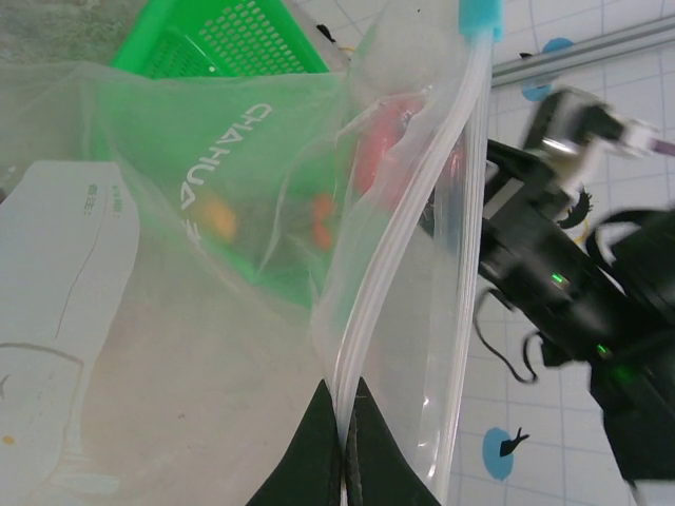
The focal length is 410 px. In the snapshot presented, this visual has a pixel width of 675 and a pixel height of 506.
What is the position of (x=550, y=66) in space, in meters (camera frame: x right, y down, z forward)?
(0.367, -0.323, 0.702)

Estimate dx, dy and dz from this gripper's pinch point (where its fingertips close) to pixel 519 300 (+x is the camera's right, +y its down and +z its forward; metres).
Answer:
(0.115, -0.004, 0.166)

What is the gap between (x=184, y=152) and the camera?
0.357 metres

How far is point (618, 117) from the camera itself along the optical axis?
243 mm

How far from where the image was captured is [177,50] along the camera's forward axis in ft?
1.329

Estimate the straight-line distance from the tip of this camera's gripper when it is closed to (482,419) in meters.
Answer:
0.713

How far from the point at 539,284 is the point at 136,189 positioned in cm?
31.6

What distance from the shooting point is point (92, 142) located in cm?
33.6

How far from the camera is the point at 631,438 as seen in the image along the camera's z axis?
239 millimetres

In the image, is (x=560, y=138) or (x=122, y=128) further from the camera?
(x=122, y=128)

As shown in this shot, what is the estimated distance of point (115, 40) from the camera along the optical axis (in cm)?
35.9

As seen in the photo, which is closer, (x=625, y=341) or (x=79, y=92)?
(x=625, y=341)

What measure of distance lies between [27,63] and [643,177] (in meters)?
0.779

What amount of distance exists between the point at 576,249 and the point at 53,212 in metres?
0.366

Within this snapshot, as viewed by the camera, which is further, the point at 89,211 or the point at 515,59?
the point at 515,59

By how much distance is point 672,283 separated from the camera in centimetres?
21.9

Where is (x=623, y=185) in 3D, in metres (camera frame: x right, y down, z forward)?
(0.454, -0.111, 0.646)

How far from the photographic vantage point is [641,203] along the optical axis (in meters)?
0.631

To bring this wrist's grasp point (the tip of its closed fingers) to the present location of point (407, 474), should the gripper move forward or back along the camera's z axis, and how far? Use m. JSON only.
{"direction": "back", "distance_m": 0.039}

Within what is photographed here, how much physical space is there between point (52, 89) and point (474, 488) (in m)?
0.803

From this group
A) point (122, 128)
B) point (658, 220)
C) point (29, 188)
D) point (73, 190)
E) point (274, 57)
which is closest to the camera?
point (658, 220)

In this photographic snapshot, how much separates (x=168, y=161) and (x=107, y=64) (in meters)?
0.099

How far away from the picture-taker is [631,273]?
23.4 centimetres

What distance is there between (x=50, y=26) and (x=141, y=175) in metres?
0.127

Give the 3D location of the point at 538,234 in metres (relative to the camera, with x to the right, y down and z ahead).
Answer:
(0.116, -0.012, 0.235)

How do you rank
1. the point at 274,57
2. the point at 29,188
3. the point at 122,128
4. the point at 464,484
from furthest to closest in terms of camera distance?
the point at 464,484
the point at 274,57
the point at 122,128
the point at 29,188

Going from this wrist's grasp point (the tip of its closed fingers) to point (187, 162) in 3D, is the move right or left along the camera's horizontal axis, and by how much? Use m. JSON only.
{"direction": "left", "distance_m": 0.131}
